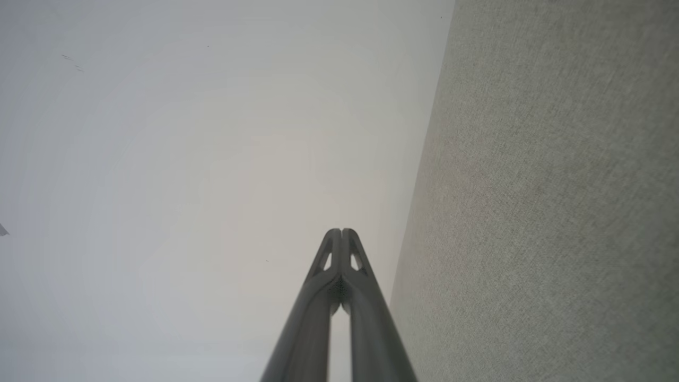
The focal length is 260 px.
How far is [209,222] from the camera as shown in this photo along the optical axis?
61.3cm

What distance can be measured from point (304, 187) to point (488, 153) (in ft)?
1.394

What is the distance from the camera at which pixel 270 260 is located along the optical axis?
26.66 inches

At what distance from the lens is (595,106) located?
118 mm

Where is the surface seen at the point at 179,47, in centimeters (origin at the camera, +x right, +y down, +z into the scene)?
(-27.7, -25.0, 44.4)

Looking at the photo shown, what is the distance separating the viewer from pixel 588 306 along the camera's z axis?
12.2cm

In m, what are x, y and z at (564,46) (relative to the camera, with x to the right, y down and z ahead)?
(0.122, -0.078, 0.135)

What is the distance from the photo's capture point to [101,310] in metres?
0.712

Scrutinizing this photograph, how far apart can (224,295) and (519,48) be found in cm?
81.4

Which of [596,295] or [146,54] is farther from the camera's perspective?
[146,54]

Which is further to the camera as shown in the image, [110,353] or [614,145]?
[110,353]

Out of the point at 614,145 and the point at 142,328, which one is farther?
the point at 142,328

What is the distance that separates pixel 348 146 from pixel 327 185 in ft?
0.329

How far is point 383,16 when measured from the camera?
0.445 meters

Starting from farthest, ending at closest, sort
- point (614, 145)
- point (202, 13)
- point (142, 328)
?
point (142, 328), point (202, 13), point (614, 145)

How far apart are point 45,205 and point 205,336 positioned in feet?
1.805

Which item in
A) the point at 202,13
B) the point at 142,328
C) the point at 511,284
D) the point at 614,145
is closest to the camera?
the point at 614,145

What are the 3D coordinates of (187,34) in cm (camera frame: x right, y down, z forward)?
(-25.9, -26.9, 43.7)

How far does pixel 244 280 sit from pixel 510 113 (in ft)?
2.340

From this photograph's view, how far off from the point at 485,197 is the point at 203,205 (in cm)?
57.3

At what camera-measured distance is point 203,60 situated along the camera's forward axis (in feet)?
1.500

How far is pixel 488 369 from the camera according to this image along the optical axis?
0.198m

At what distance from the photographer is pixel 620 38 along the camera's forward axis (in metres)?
0.106
